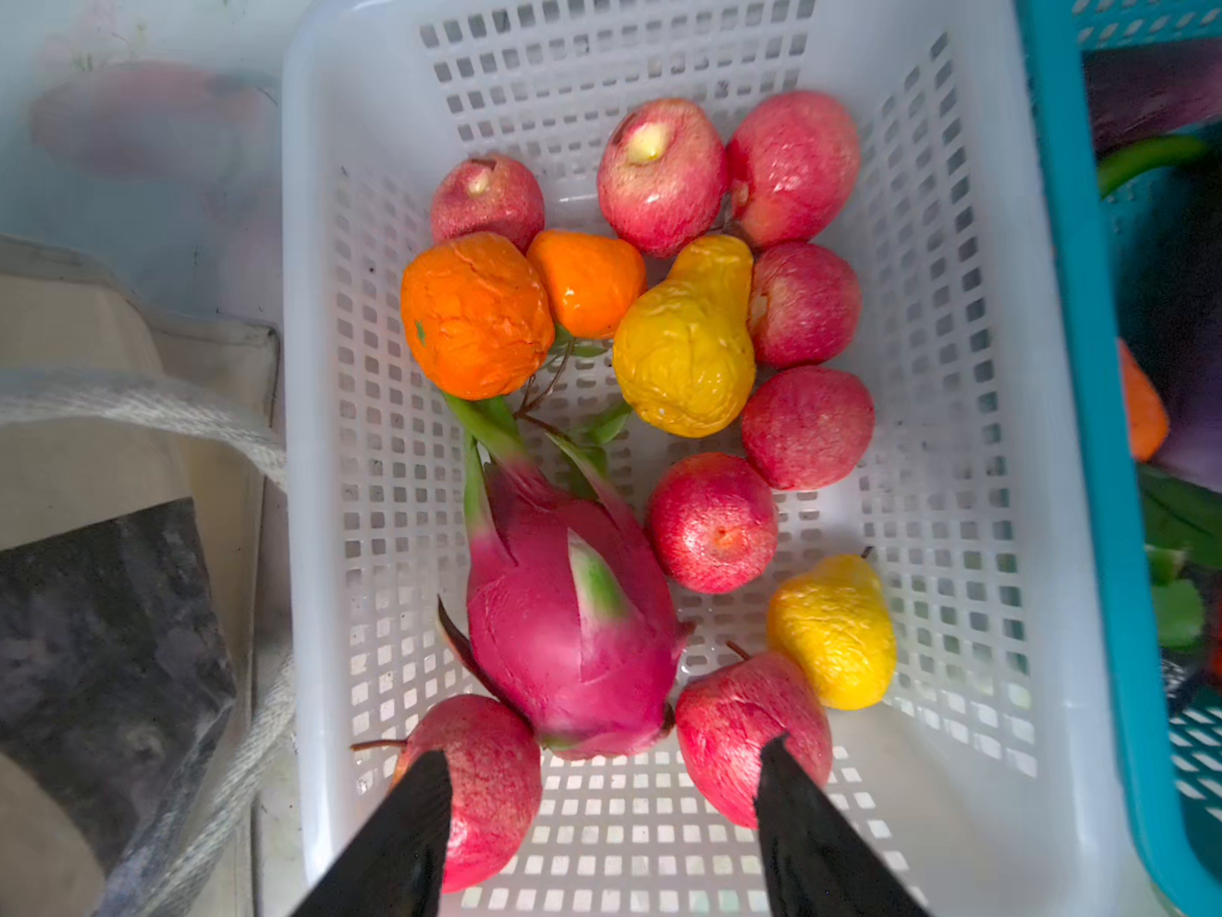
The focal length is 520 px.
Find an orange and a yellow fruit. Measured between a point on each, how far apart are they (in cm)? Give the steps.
Orange: at (473, 297), depth ≈ 20.5 cm
Yellow fruit: at (829, 625), depth ≈ 21.3 cm
Offset in the image plane ≈ 19.1 cm
Depth offset = 21.3 - 20.5 = 0.8 cm
Total distance = sqrt(offset in the image plane^2 + depth offset^2) = sqrt(19.1^2 + 0.8^2) = 19.1 cm
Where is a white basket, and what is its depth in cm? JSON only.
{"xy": [977, 769], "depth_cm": 18.8}
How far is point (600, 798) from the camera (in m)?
0.232
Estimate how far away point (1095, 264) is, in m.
0.166
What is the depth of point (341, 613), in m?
0.194
